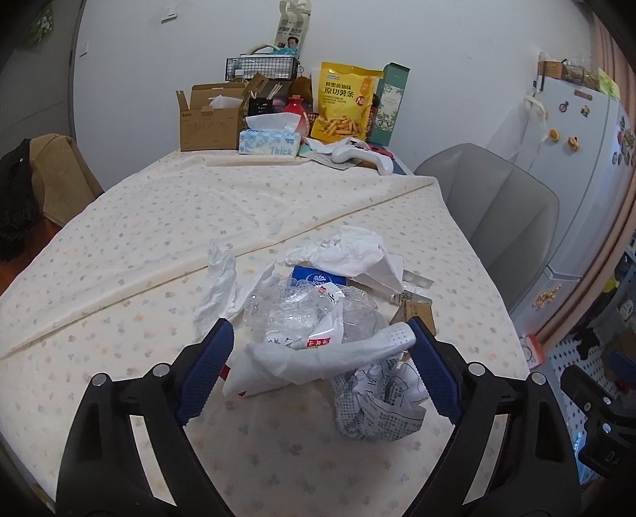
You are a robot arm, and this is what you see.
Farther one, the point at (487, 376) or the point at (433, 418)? the point at (433, 418)
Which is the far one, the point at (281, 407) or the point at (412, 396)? the point at (281, 407)
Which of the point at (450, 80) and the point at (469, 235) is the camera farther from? the point at (450, 80)
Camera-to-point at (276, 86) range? 69.5 cm
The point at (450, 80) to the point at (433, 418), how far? 118.1 cm
